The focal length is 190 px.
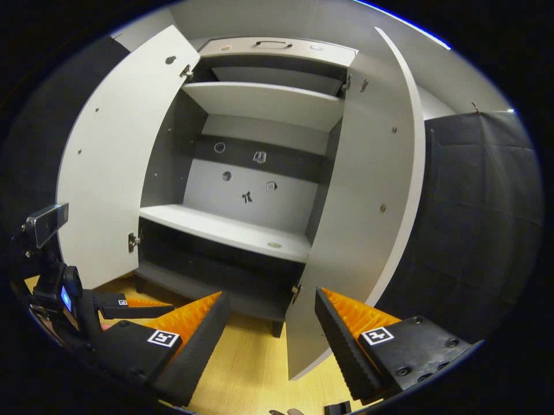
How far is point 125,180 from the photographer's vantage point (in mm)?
322

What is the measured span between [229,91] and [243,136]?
0.712ft

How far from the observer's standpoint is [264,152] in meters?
0.63

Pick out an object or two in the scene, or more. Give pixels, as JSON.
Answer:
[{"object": "grey cabinet", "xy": [227, 227]}, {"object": "wooden table", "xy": [244, 369]}]

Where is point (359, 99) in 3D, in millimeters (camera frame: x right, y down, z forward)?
(163, -239, 274)

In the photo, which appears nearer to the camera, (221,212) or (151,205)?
(151,205)

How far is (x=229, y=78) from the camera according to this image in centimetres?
55.2

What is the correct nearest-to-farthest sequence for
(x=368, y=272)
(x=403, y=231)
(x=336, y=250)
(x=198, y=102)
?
(x=403, y=231), (x=368, y=272), (x=336, y=250), (x=198, y=102)

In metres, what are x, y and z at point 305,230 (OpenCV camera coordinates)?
(0.102, 0.091, 0.644)

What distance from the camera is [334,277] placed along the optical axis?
0.805 ft

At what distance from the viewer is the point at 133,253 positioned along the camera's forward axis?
15.44 inches

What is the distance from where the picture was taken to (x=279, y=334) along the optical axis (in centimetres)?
47.2

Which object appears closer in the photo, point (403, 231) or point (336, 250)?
point (403, 231)

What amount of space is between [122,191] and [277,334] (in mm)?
654

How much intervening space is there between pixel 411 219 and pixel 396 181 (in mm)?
45

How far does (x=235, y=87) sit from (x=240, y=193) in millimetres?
404

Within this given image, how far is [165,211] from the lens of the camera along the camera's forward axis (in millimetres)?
469

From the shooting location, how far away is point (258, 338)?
44.3cm
